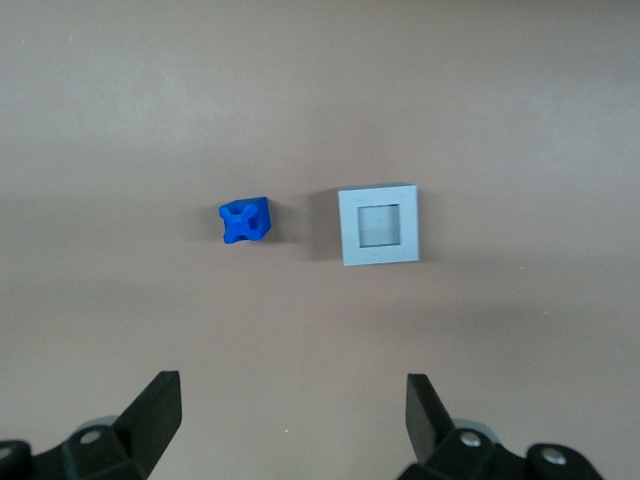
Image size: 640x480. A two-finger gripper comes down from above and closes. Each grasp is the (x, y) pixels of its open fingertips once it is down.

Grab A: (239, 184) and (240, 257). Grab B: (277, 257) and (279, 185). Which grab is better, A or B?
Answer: A

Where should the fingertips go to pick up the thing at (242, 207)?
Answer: [[237, 187], [252, 253]]

